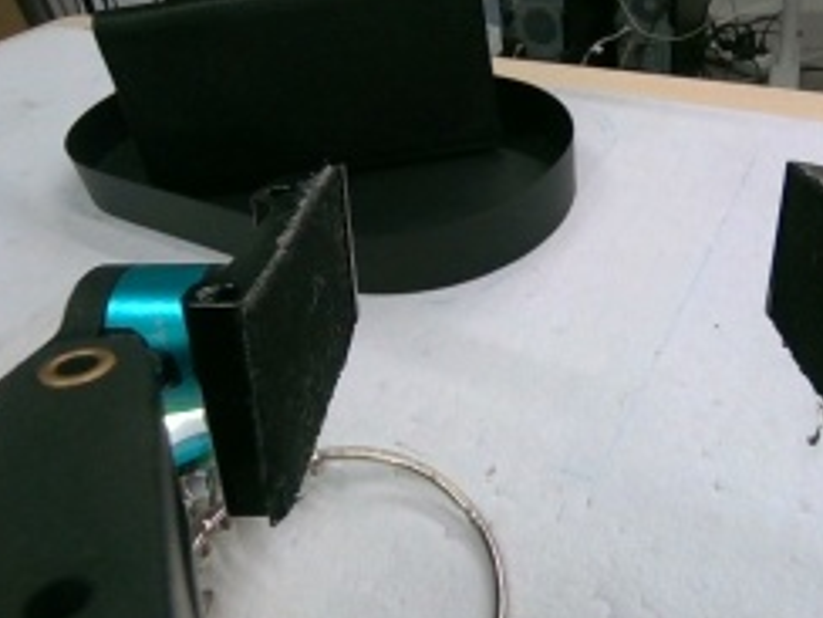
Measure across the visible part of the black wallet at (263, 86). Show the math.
Real span ≈ 18.5 cm
Opposite edges: (122, 110), (488, 50)
Apparent span = √((488 - 122)² + (110 - 50)²) = 371 px
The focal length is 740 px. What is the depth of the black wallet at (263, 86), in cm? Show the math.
Depth = focal length · real span / apparent span = 740 · 18.5 / 371 = 36.9 cm
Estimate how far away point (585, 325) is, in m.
0.28
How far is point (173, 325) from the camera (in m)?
0.08
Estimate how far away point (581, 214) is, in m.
0.34
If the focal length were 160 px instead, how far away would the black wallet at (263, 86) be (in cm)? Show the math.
Depth = focal length · real span / apparent span = 160 · 18.5 / 371 = 8.0 cm
